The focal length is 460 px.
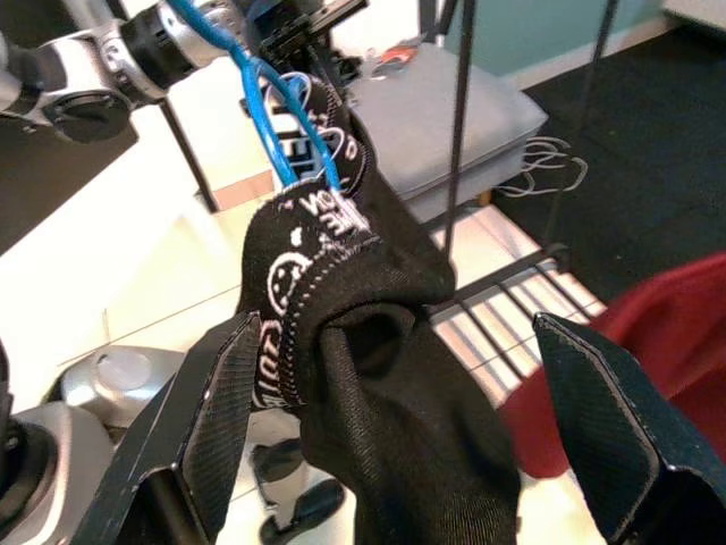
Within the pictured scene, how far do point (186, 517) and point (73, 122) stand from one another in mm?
394

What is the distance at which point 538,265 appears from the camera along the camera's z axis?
1128 millimetres

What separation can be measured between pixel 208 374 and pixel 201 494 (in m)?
0.020

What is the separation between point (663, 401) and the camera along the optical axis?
0.075 meters

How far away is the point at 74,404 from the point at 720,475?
1.588ft

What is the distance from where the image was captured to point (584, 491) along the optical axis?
8.7cm

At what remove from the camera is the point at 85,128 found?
376 millimetres

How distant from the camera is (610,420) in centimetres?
7.8

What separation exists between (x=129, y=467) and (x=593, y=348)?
0.276 ft

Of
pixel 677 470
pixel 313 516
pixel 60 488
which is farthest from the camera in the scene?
pixel 313 516

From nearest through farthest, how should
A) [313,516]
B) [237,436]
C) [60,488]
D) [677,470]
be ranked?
[677,470] < [237,436] < [60,488] < [313,516]

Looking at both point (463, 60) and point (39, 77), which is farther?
point (463, 60)

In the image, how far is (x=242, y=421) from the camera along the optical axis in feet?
0.302

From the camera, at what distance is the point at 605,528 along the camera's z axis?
3.18 inches

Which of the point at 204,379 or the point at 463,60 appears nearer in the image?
the point at 204,379

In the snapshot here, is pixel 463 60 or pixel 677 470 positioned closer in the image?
pixel 677 470

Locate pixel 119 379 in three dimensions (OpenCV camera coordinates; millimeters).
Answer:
(-230, 108, 429)

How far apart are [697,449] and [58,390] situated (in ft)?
1.672

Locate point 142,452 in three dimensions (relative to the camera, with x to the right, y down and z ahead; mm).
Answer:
(-34, 28, 69)

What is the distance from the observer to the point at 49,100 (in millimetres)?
344

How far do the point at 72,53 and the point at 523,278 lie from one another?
3.265ft

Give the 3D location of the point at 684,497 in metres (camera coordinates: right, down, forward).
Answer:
(0.046, 0.033, 0.064)

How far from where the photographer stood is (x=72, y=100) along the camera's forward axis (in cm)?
35.1
